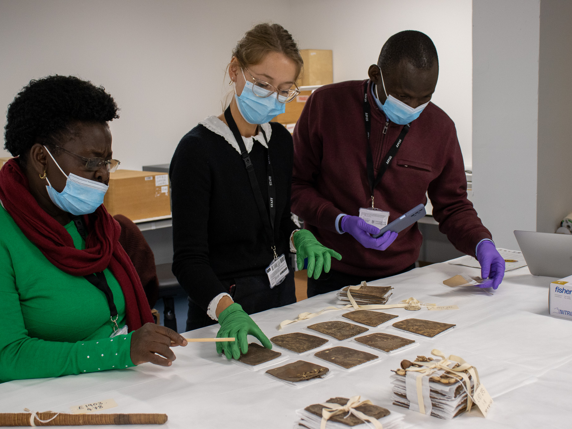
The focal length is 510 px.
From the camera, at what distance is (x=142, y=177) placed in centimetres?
410

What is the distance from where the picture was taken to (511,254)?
2.30 meters

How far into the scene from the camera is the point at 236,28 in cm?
575

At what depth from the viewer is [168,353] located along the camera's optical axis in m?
1.20

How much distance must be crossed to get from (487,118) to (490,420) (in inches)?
91.2

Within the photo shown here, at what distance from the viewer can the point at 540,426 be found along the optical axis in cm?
95

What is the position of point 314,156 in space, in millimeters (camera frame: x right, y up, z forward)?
(121, 242, 2141)

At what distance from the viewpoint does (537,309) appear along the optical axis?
1.59m

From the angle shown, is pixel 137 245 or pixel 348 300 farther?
pixel 137 245

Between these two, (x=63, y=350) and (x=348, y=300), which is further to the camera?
(x=348, y=300)

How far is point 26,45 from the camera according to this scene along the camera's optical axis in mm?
4330

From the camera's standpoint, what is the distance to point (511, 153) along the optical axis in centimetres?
287

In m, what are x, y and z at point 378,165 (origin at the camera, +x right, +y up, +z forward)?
(0.37, 0.20, 2.04)

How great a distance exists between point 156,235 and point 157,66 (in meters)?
1.71

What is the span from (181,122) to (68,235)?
4.25m

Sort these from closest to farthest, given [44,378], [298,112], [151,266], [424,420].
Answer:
[424,420] → [44,378] → [151,266] → [298,112]

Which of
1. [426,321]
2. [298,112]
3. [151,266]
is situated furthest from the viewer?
[298,112]

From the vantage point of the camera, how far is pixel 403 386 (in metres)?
1.03

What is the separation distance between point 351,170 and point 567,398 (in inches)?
46.4

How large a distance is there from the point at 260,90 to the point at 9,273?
3.00 feet

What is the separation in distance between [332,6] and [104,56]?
2.61m

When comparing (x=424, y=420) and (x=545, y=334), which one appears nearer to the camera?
(x=424, y=420)

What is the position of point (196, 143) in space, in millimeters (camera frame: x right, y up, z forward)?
(-279, 222, 1589)
